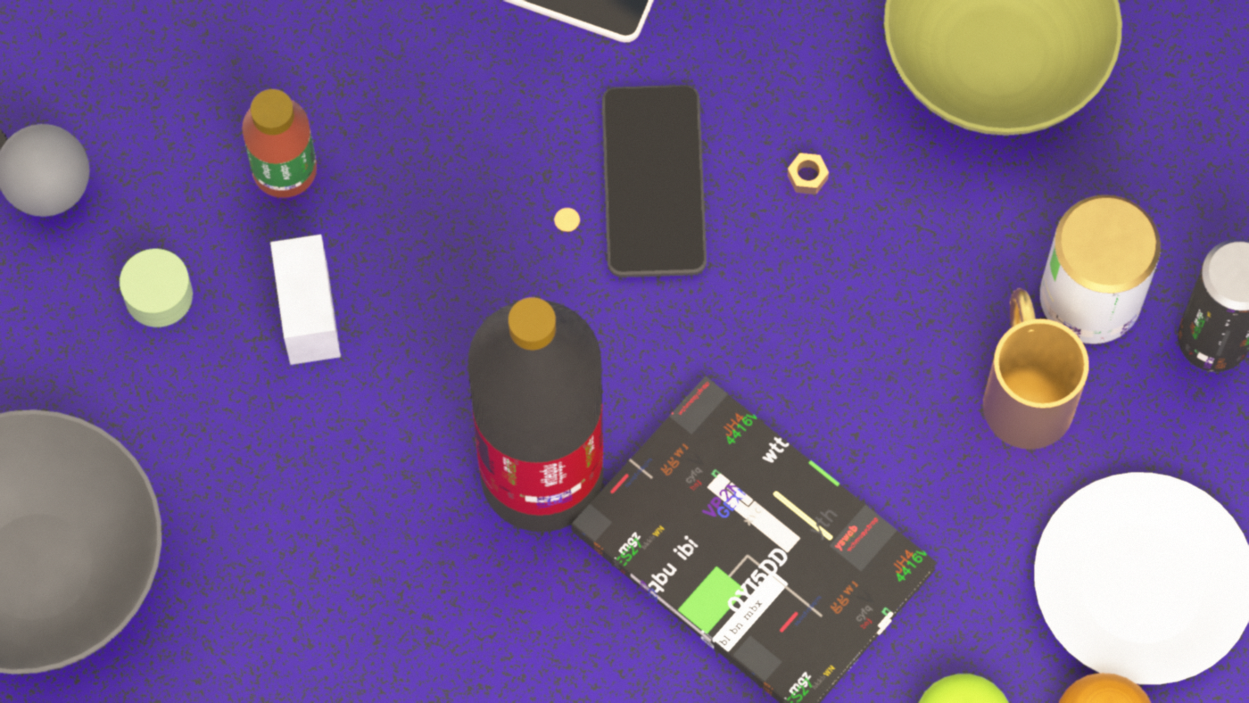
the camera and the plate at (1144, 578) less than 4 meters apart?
Yes.

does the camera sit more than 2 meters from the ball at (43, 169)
Yes.

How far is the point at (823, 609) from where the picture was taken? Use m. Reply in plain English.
The camera is 2.66 meters from the point at (823, 609).

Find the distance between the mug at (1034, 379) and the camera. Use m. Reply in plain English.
2.73 meters.

